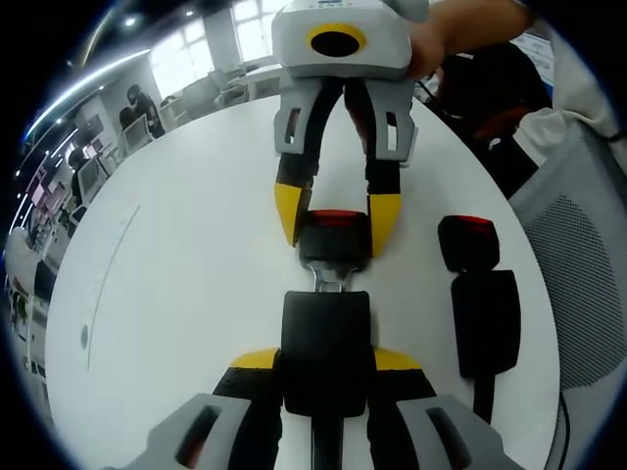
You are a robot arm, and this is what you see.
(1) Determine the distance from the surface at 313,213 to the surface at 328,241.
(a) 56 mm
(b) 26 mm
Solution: b
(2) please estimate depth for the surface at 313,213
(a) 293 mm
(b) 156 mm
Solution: b
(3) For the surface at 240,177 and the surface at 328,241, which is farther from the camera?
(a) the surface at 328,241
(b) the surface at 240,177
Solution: b
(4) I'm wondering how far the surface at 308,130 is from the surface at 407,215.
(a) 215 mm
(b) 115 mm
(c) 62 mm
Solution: b
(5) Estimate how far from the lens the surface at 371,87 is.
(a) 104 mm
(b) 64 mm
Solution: a
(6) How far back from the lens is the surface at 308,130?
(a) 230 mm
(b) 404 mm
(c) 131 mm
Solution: c
